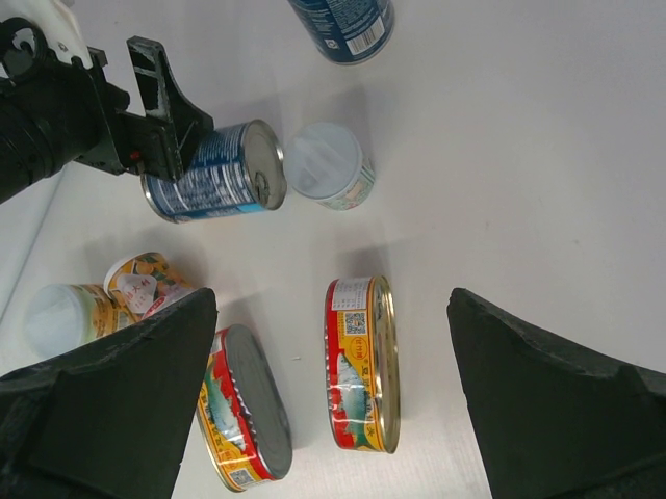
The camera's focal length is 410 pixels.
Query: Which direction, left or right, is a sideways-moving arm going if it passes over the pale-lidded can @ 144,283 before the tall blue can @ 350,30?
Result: Right
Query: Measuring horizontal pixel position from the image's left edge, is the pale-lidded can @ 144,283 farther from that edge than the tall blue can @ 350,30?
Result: No
